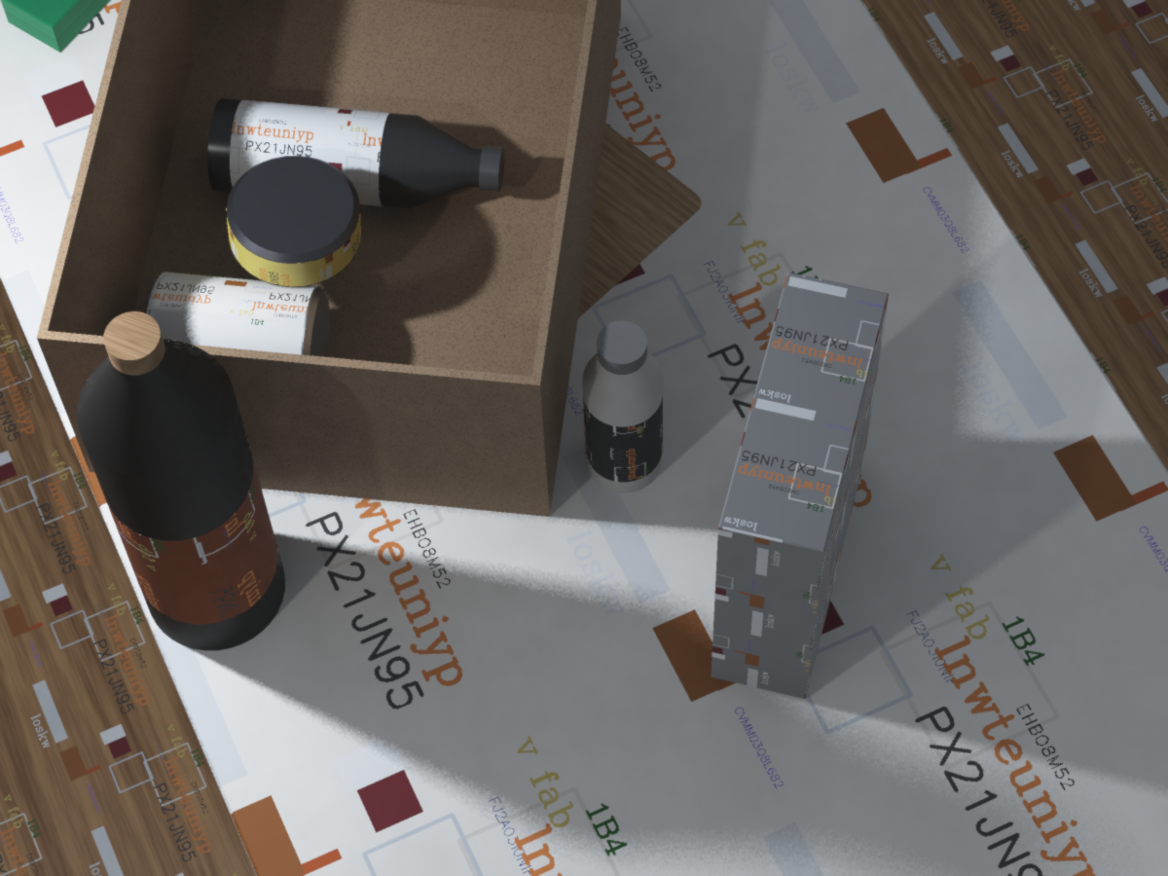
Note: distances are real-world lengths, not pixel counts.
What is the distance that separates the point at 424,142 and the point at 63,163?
26.4 centimetres

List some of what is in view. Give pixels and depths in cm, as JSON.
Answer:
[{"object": "box", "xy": [795, 484], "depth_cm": 148.7}]

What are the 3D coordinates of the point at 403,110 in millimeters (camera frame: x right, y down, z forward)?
(-125, -227, 1863)

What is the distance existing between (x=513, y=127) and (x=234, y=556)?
1.391 ft

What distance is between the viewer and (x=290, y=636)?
1.68 m

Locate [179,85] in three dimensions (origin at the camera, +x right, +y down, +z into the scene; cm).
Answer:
(-27.9, -24.4, 185.6)

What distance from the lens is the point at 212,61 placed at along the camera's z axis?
1.89 meters

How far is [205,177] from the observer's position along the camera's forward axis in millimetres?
1840

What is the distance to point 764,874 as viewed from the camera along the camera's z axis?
1.60 m

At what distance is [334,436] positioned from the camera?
1652mm

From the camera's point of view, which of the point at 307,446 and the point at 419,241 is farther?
the point at 419,241

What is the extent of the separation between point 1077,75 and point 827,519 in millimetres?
1533

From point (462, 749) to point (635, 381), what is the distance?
0.25 meters

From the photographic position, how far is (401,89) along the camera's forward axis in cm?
187.1

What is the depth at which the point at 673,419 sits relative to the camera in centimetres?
174.5

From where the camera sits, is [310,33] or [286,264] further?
[310,33]

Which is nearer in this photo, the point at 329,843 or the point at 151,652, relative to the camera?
the point at 329,843

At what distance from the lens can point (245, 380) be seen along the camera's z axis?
160.1 cm
